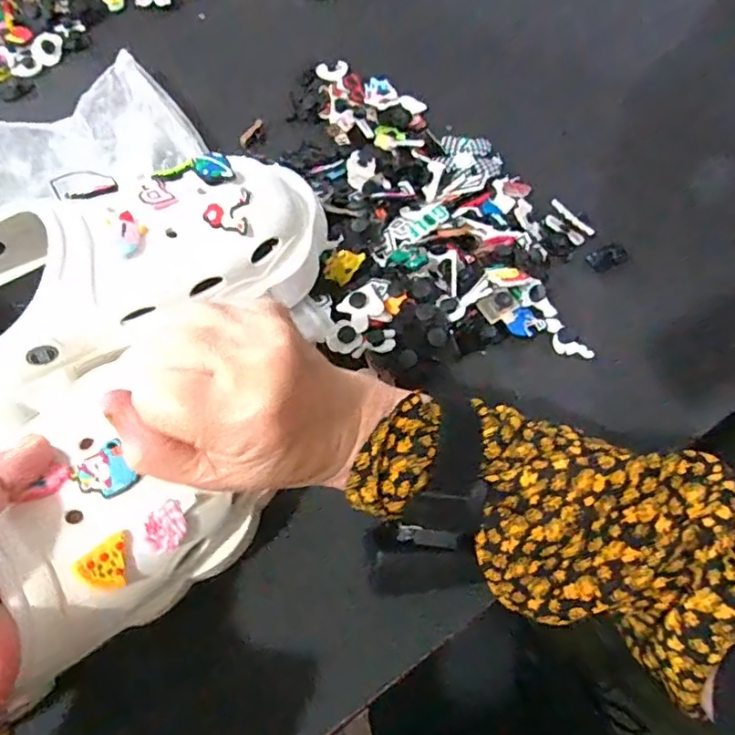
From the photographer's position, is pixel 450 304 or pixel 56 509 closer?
pixel 56 509

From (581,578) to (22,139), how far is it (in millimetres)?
501

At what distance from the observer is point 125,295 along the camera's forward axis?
281mm

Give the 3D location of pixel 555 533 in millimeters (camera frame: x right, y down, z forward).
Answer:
(83, 75, 249)

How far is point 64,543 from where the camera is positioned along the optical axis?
209mm

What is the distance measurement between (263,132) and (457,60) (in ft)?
0.61

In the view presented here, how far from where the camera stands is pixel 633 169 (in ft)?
1.52

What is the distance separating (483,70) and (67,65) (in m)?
0.37

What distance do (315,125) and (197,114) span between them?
0.10m

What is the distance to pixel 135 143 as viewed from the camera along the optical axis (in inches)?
16.98

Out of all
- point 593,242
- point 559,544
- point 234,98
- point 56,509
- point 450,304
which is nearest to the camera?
point 56,509

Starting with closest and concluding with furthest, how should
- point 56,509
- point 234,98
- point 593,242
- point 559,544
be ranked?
1. point 56,509
2. point 559,544
3. point 593,242
4. point 234,98

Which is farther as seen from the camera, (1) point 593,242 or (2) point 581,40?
(2) point 581,40

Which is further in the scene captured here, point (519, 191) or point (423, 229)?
point (519, 191)

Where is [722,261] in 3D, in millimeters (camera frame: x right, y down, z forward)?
(250, -73, 428)

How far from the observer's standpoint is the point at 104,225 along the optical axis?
27.4 centimetres

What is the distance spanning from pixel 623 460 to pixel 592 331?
0.15m

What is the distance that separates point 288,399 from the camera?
0.20 m

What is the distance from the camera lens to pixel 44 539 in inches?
8.14

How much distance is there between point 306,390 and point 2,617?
142 millimetres

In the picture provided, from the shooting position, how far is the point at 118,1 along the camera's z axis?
1.753ft

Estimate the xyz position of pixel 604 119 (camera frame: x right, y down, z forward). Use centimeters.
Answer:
(18.9, -19.9, 48.9)

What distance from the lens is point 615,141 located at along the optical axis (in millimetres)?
474
